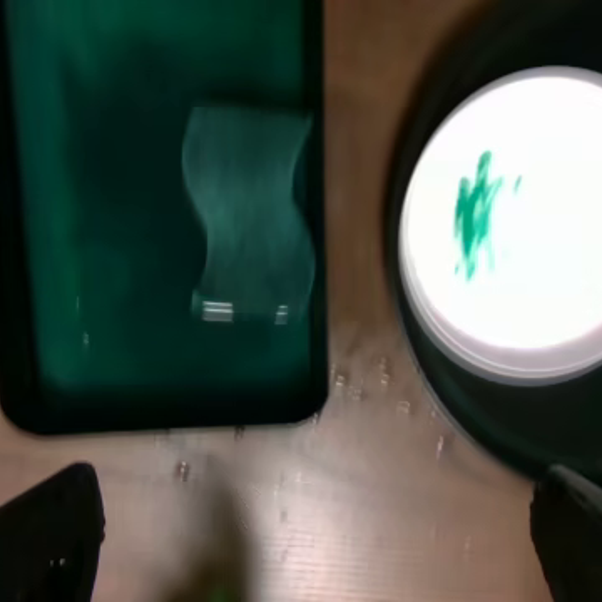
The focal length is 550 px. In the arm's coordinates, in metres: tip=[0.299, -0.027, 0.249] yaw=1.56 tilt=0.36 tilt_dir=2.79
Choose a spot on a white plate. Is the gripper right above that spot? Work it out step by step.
White plate: pixel (540, 218)
Going straight down, the gripper lands at: (267, 314)
Error right in the image ≈ 0.177 m
Error up in the image ≈ 0.060 m
Image right, in the arm's axes = (cos(yaw), sin(yaw)) = (cos(1.56), sin(1.56)) = (0.011, 1.000)
Image up, in the arm's axes = (-sin(yaw), cos(yaw)) = (-1.000, 0.011)
Move = error right * image right + error up * image up = 0.177 * (0.011, 1.000) + 0.060 * (-1.000, 0.011) = (-0.058, 0.178) m
Target = tip + move = (0.299, -0.027) + (-0.058, 0.178) = (0.241, 0.151) m
Distance to move = sqrt((-0.058)^2 + 0.178^2) = 0.187 m
Lined up (within 0.02 m)? 0.187 >= 0.02, so no
